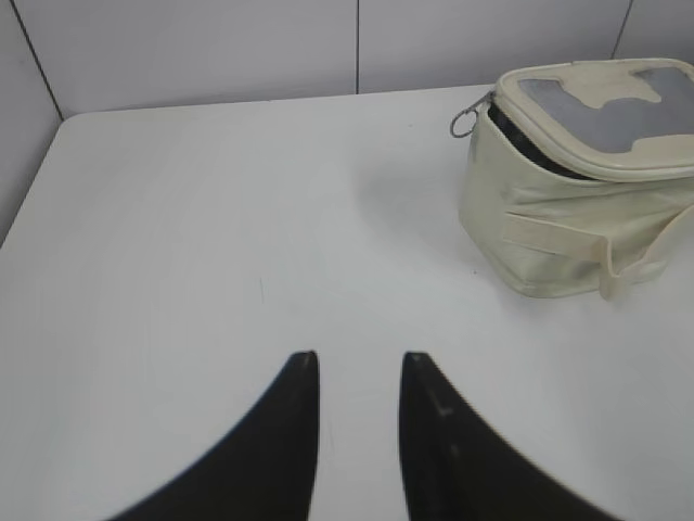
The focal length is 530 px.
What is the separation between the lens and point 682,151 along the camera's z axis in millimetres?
360

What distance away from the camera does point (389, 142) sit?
2.058ft

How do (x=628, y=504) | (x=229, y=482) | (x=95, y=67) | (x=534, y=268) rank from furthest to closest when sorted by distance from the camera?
(x=95, y=67) → (x=534, y=268) → (x=628, y=504) → (x=229, y=482)

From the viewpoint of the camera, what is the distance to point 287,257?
48.7 cm

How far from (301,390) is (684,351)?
1.356ft

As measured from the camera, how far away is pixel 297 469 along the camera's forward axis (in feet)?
0.280

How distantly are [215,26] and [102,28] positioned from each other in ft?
0.427

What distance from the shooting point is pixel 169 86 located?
0.699 m

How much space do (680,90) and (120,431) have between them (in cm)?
48.6

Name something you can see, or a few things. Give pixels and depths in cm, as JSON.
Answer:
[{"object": "bag", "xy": [575, 183], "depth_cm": 36.0}, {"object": "zipper", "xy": [543, 151], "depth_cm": 37.2}]

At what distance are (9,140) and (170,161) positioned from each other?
166 mm

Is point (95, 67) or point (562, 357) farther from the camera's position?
point (95, 67)

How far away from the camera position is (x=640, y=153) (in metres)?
0.359

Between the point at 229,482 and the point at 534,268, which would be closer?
the point at 229,482

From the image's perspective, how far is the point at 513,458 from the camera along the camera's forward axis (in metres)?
0.078

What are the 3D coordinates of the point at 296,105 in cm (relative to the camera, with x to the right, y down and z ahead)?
(-6.5, -17.7, 69.1)

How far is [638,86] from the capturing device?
423mm

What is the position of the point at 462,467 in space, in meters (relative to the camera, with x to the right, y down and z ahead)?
(0.016, 0.031, 0.074)
